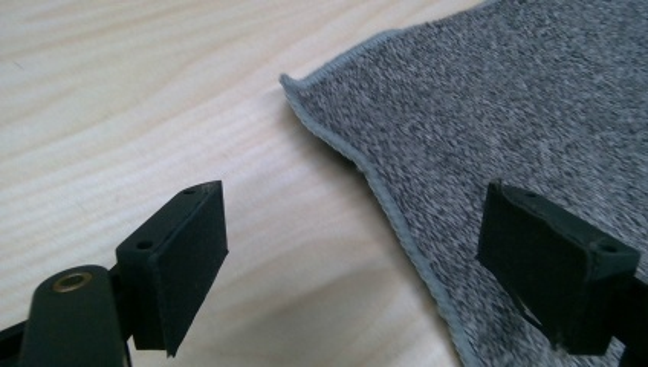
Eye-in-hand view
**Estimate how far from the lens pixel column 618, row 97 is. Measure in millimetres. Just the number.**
181

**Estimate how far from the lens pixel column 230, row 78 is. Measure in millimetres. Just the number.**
157

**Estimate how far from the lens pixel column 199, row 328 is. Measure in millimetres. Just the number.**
116

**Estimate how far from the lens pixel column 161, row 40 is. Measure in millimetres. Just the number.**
160

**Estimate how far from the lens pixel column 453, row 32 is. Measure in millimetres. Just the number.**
185

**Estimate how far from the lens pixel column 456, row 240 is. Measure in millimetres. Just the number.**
139

